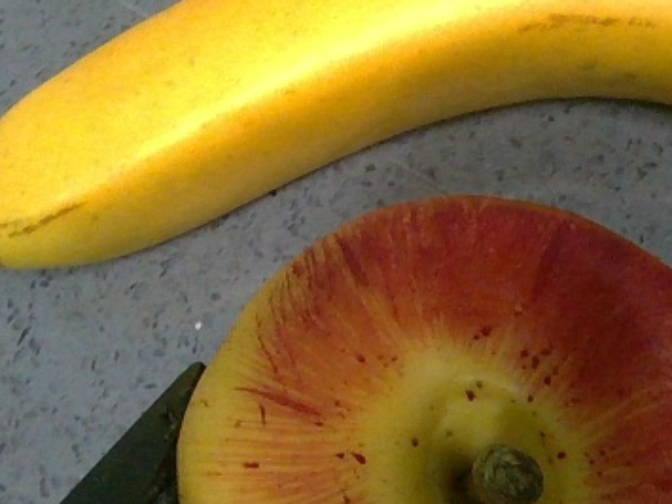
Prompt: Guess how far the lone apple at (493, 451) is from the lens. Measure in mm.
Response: roughly 69 mm

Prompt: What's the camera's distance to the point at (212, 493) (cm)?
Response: roughly 7.1 cm

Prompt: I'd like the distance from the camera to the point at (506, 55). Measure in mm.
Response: roughly 131 mm

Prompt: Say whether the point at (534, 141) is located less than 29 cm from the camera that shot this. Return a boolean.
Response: true

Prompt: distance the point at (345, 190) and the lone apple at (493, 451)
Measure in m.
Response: roughly 0.096 m

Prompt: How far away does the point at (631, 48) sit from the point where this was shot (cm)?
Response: roughly 12.7 cm

